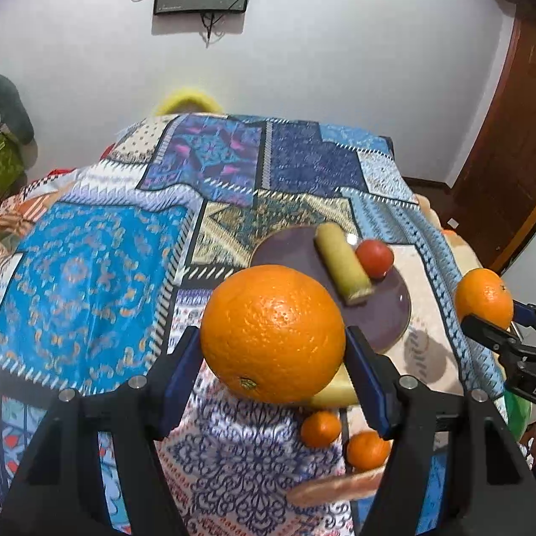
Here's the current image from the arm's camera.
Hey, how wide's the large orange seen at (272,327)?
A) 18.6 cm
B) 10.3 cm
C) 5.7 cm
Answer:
C)
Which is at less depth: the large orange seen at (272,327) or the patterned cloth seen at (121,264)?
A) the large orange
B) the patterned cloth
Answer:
A)
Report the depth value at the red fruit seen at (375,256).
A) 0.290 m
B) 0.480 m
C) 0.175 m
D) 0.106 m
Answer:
A)
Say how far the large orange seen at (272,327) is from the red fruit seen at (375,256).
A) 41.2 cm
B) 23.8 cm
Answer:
B)
